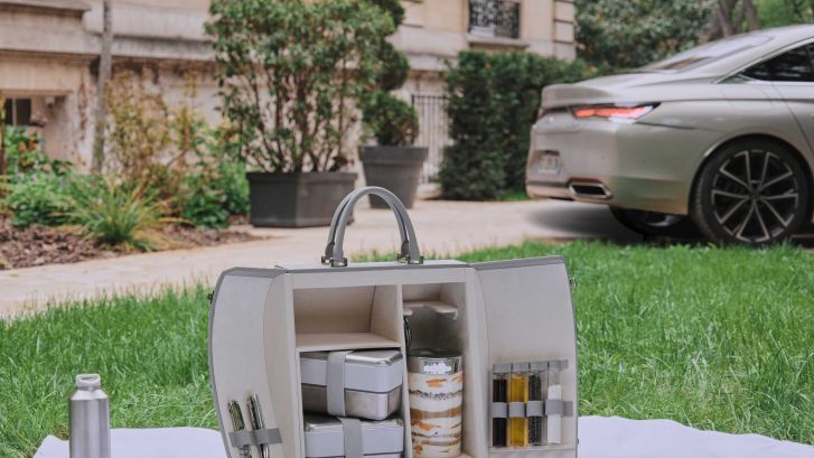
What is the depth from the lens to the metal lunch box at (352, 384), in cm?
304.7
